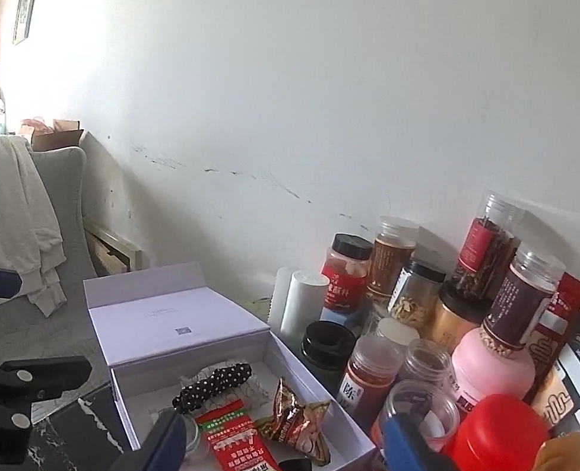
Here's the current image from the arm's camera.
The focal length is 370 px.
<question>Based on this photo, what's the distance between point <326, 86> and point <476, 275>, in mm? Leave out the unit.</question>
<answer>383</answer>
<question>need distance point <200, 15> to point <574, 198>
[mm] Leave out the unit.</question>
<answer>790</answer>
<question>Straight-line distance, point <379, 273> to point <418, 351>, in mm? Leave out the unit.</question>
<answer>154</answer>
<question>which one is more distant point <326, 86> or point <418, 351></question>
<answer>point <326, 86></answer>
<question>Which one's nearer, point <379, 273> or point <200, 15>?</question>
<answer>point <379, 273></answer>
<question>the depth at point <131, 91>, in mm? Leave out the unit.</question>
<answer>889</answer>
